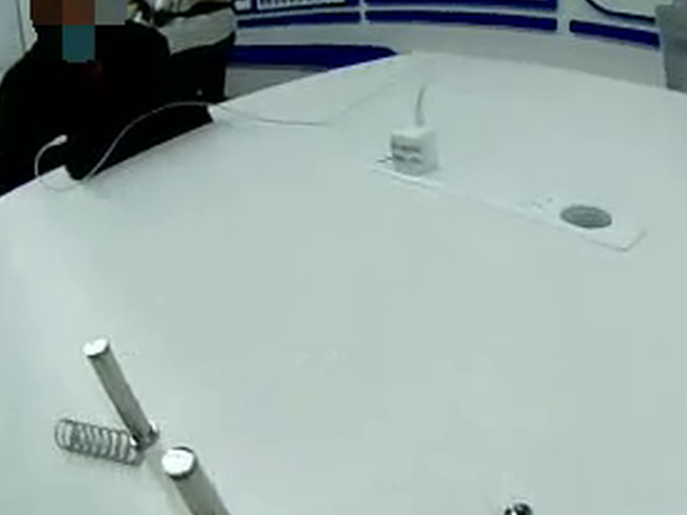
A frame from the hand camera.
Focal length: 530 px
How far back is the table at <228, 213> relative to the point at <548, 456>, as seen by the camera (m)?
Answer: 0.261 meters
How far back is the point at <510, 21> relative to the point at <518, 166>, as seen by the camera (m)?
Answer: 1.666 meters
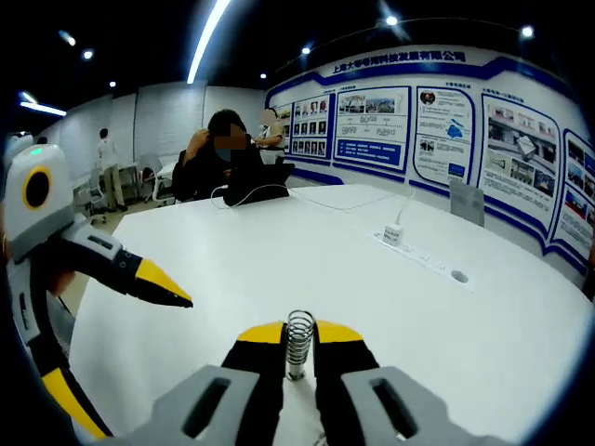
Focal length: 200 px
How far back is the point at <256, 208> relative to the point at <394, 346>, as seen by the camera (m)?
Answer: 0.386 meters
